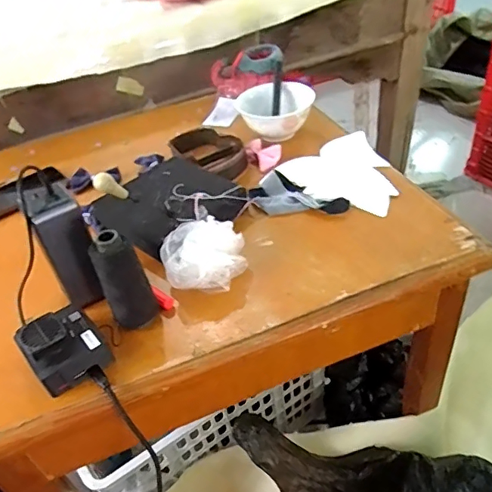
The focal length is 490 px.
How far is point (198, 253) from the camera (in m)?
0.540
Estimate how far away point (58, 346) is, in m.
0.470
